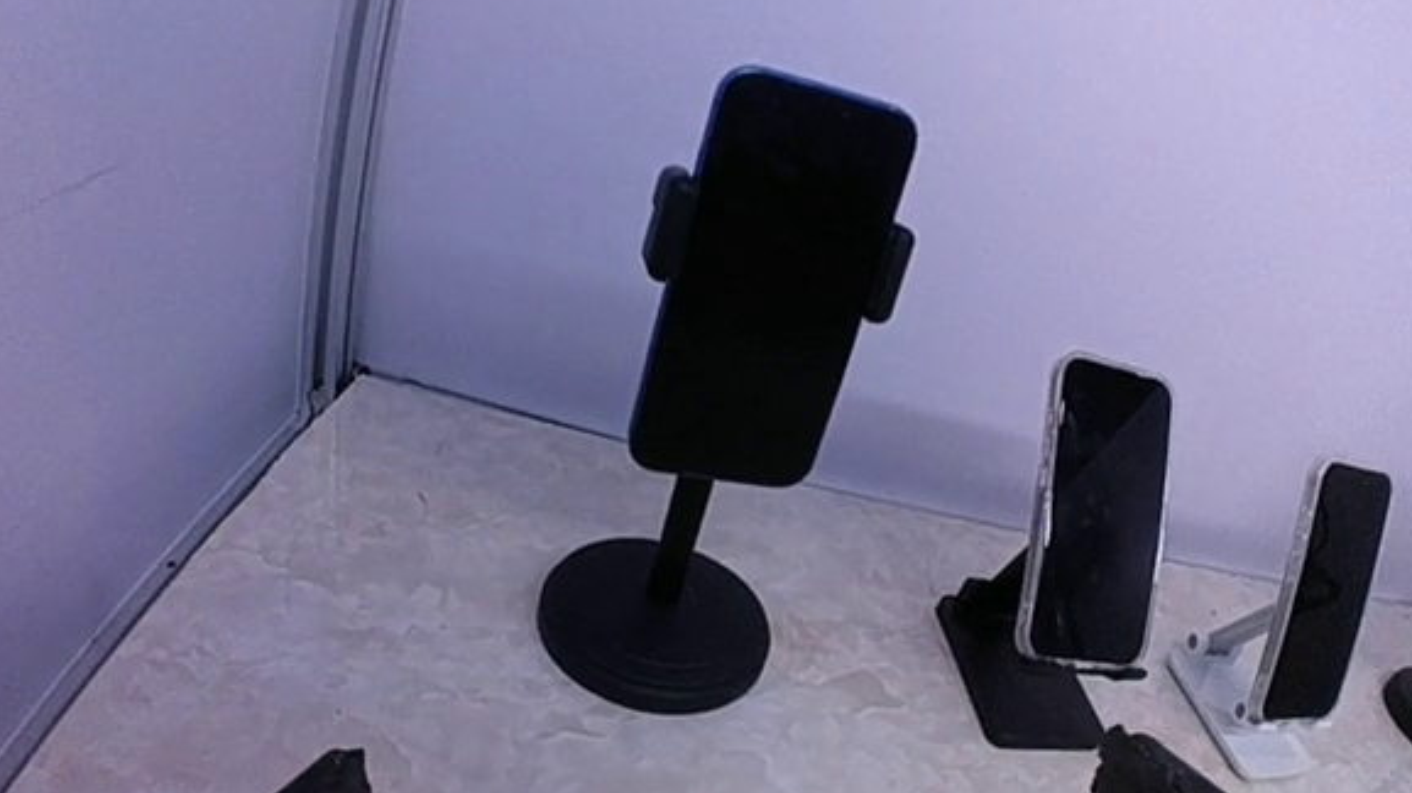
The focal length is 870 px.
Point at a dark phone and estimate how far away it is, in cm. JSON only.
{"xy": [803, 165], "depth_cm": 27.5}
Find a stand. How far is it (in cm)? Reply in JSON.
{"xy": [1031, 703], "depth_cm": 40.5}
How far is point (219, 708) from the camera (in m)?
0.285
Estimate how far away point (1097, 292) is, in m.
0.555
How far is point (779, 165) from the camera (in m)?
0.273
